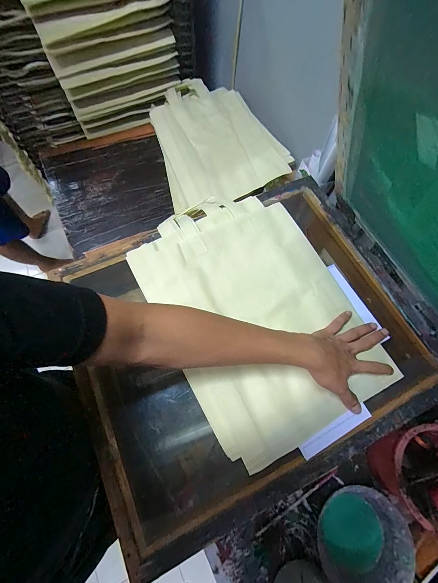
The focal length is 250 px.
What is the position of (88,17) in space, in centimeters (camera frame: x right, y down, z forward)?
(-37.4, -78.7, 71.5)

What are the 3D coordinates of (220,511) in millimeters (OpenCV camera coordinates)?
(3, 310, 352)

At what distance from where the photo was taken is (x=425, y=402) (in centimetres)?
40.8

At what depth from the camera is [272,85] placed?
0.924 metres

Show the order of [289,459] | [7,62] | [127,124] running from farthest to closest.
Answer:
[127,124]
[7,62]
[289,459]

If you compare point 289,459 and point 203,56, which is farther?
point 203,56

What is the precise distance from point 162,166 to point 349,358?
2.461ft

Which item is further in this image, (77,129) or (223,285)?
(77,129)

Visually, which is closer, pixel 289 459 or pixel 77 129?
pixel 289 459

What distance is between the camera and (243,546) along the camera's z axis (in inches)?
17.69

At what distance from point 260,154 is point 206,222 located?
383mm

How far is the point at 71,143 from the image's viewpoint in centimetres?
100.0

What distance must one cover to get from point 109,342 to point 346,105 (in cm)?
36.7

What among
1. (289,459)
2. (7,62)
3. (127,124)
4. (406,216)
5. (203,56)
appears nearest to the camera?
(406,216)

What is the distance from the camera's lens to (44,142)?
0.981m

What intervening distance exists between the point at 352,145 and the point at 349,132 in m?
0.019

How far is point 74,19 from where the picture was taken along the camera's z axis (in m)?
0.710

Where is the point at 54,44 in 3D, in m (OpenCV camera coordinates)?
(-0.484, -0.727, 0.734)

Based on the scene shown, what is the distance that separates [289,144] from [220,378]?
3.560ft

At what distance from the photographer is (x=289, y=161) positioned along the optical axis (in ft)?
2.462

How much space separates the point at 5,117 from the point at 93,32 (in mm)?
405

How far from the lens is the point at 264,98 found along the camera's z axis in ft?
3.154

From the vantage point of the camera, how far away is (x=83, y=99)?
0.871m
